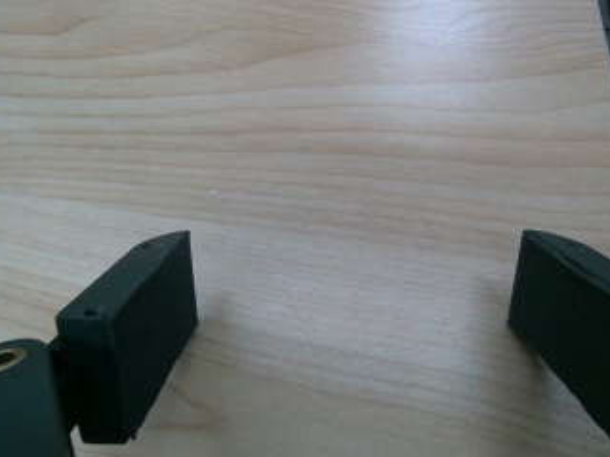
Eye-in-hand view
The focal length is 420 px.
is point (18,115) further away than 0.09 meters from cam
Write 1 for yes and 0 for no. 1
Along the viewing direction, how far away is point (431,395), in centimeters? 9.6 centimeters.
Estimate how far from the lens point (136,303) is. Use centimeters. 6.8 centimeters.
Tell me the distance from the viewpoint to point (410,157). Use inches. 5.1 inches.
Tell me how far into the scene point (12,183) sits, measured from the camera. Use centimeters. 13.4 centimeters.
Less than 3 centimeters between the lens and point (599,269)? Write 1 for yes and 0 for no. 0
